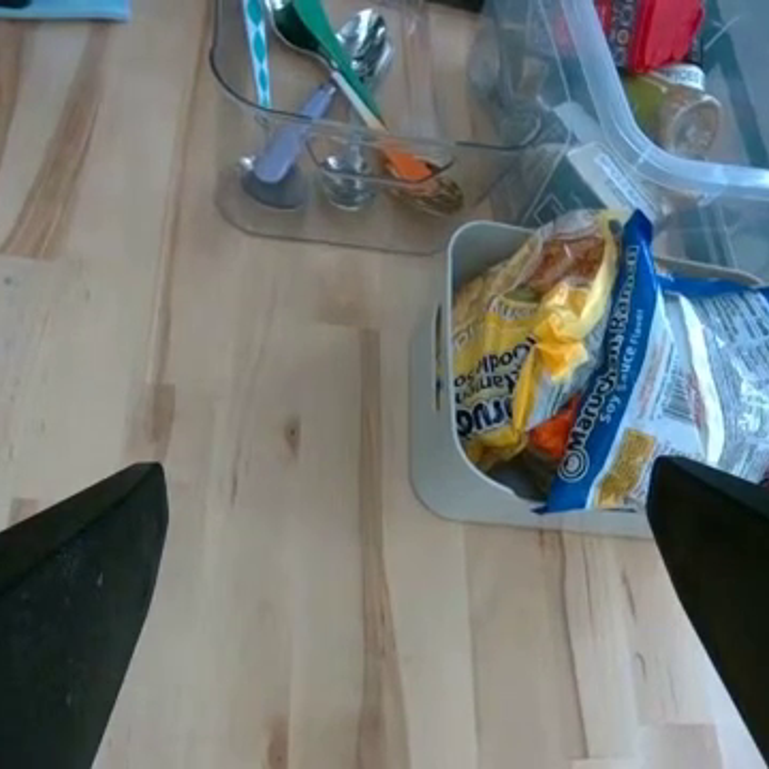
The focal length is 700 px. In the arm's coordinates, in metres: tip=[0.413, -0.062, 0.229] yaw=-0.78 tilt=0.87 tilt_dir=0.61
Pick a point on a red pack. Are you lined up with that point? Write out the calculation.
Red pack: at (654, 50)
Spot straight below the gripper: (273, 662)
Offset right in the picture ≈ 0.194 m
Offset up in the picture ≈ 0.330 m
Picture right, in the arm's axes = (cos(yaw), sin(yaw)) = (cos(-0.78), sin(-0.78)) = (0.711, -0.703)
Picture up, in the arm's axes = (-sin(yaw), cos(yaw)) = (0.703, 0.711)
Move = offset right × picture right + offset up × picture up = 0.194 × (0.711, -0.703) + 0.330 × (0.703, 0.711) = (0.370, 0.098) m
Target = tip + move = (0.413, -0.062) + (0.370, 0.098) = (0.783, 0.036) m
Distance to move = √(0.370² + 0.098²) = 0.383 m
Lined up (within 0.02 m)? 0.383 ≥ 0.02, so no
